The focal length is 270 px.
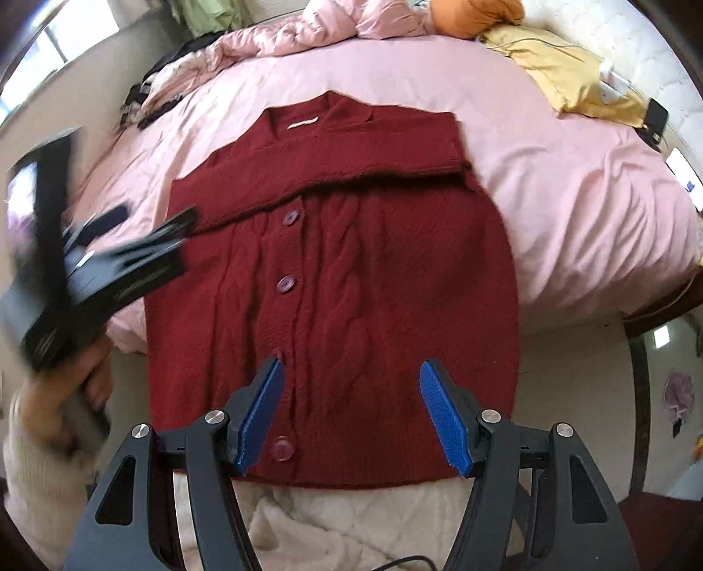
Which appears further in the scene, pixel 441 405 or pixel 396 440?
pixel 396 440

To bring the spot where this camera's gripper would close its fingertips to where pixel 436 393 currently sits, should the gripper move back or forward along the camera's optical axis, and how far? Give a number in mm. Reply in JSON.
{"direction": "back", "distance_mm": 35}

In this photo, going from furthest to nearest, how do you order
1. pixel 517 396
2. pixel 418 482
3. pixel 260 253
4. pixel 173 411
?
pixel 517 396
pixel 260 253
pixel 173 411
pixel 418 482

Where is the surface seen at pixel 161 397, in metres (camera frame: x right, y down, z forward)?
(-0.242, 0.133, 0.268)

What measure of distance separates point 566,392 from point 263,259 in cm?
84.7

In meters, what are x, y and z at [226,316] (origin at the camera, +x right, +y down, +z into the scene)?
(-0.134, 0.024, 0.271)

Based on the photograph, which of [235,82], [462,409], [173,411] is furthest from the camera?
[235,82]

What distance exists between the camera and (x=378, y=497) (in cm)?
17.1

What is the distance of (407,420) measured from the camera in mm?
200

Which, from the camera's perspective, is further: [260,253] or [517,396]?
[517,396]

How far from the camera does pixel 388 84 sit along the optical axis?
0.487m

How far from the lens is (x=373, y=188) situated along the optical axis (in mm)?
326

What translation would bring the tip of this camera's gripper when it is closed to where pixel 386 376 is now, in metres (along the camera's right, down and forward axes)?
(0.030, 0.033, 0.091)

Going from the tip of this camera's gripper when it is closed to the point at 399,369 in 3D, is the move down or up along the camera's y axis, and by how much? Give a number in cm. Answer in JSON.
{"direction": "down", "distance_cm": 2.8}

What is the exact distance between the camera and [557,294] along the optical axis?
0.275 meters

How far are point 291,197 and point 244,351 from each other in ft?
0.682

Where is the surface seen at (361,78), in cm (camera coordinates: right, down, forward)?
(3.0, -54.6, 52.3)

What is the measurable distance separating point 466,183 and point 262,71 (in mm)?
917

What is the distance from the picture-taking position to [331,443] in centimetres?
19.4

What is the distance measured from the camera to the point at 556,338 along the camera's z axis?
630mm

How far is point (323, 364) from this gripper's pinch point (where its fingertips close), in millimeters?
107

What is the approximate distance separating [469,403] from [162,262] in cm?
15.7

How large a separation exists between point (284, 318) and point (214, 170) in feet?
1.118

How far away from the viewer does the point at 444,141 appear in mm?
334

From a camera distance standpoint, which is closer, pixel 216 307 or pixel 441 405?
pixel 441 405

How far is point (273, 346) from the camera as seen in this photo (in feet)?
0.802

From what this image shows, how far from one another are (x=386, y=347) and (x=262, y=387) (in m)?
0.158
